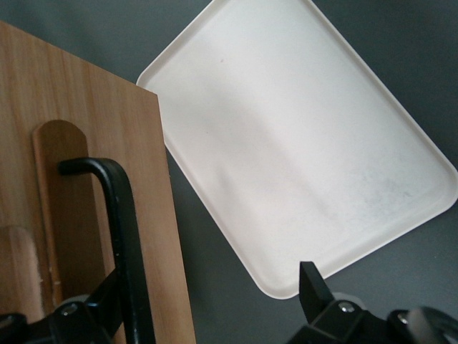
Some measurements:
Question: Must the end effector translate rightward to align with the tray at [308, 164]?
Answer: Yes

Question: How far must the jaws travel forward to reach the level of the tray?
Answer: Approximately 203 millimeters

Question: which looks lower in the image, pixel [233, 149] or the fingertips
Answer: The fingertips

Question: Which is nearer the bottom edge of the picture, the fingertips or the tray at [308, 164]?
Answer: The fingertips

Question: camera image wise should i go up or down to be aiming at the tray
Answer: Up

